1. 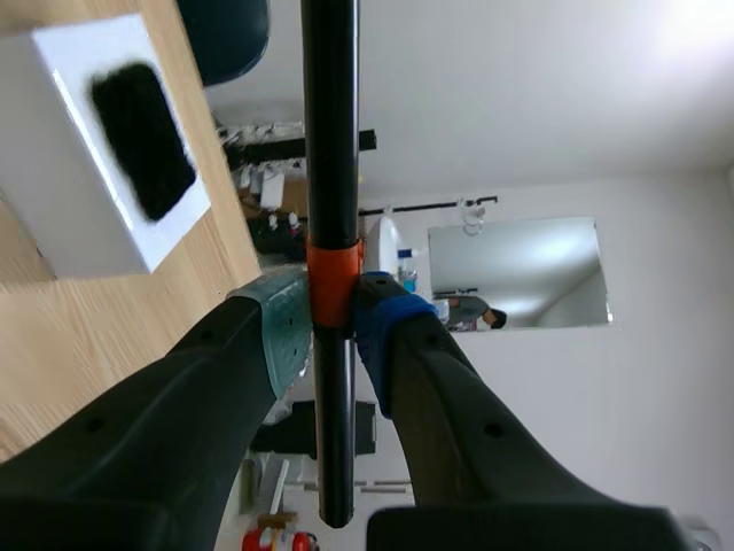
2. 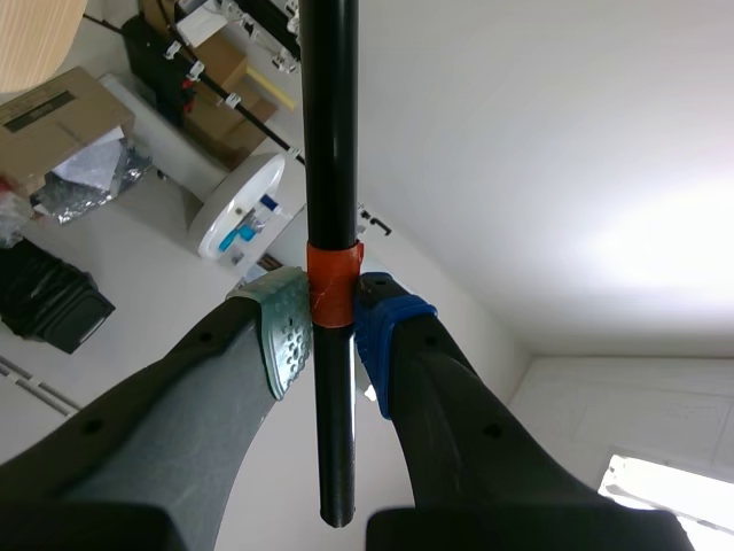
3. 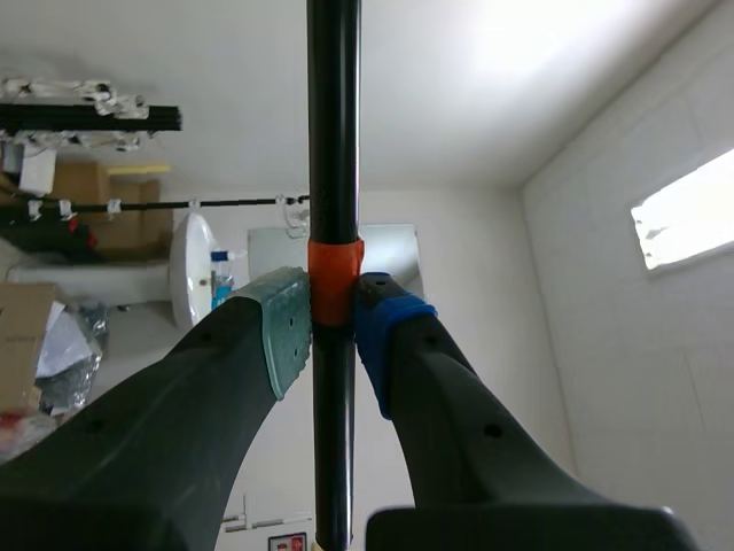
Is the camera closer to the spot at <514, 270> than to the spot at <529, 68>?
No
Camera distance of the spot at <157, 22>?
1.31 m
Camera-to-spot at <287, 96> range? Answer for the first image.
1.80 m
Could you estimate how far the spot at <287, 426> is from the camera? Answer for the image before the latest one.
2.16 m
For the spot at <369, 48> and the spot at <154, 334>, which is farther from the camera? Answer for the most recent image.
The spot at <154, 334>
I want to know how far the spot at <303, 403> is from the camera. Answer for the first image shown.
2.23 m
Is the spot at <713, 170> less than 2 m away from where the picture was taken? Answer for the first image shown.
No
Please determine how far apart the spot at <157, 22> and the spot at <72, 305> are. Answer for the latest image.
1.14 m
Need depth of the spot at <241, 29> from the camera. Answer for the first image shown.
0.57 m
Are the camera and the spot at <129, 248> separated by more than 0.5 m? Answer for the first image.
No
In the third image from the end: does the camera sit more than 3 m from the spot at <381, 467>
No
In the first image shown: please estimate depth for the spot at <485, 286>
2.50 m
